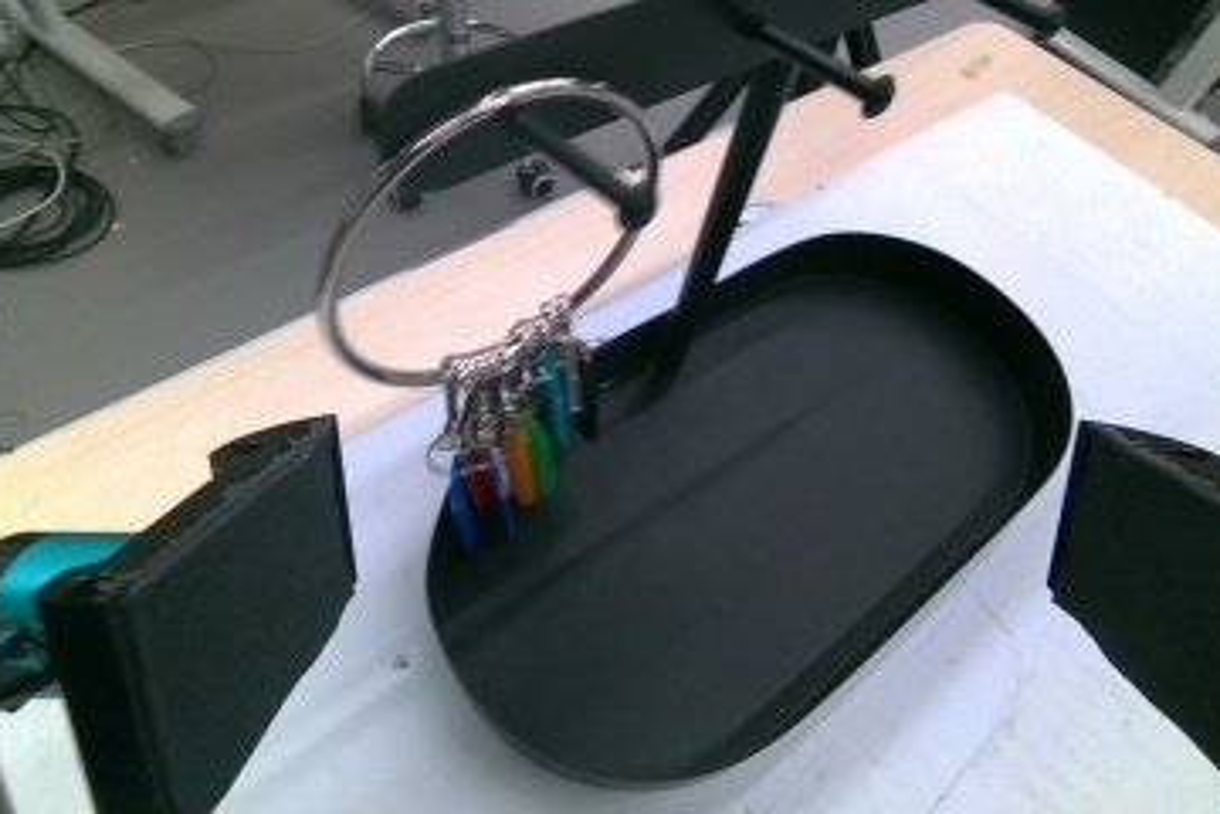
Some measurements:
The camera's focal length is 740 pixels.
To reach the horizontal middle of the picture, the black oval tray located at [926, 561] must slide left.
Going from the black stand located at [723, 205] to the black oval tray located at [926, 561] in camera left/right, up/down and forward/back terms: 9.0 cm to the right, 13.0 cm down and 5.3 cm forward.
